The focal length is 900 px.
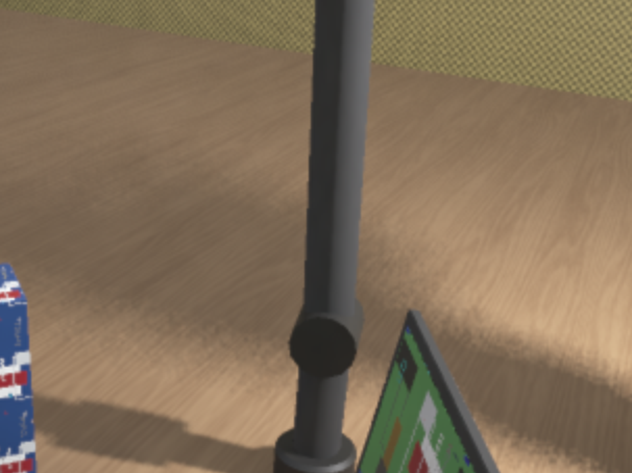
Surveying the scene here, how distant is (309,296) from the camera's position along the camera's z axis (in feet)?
2.28

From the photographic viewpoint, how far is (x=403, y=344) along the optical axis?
1.955 feet

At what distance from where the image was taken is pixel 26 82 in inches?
80.92

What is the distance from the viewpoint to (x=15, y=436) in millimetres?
654

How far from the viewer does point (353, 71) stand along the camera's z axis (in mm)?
626

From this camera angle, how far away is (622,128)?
2.08 meters

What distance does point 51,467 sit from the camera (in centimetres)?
75.3
